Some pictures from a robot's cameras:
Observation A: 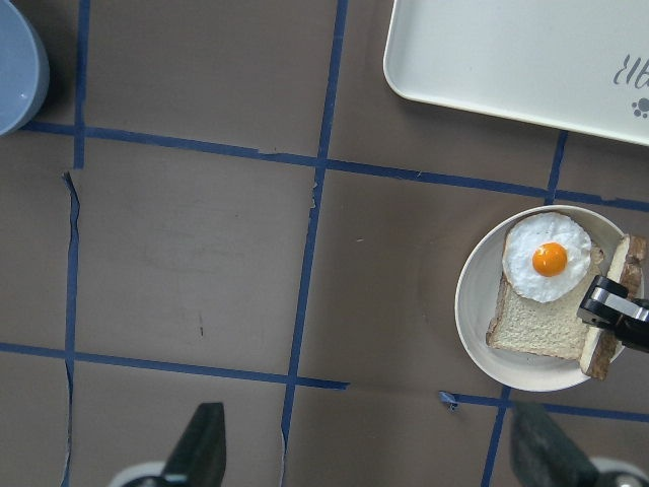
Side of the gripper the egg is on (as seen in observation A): right
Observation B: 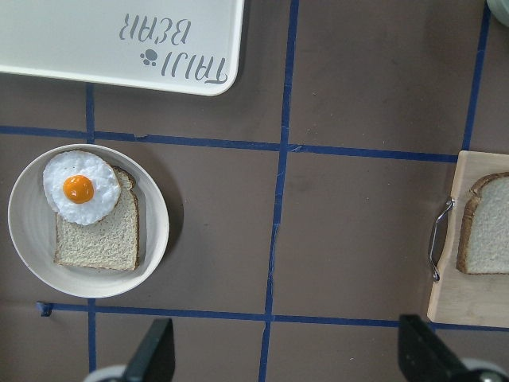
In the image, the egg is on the left.
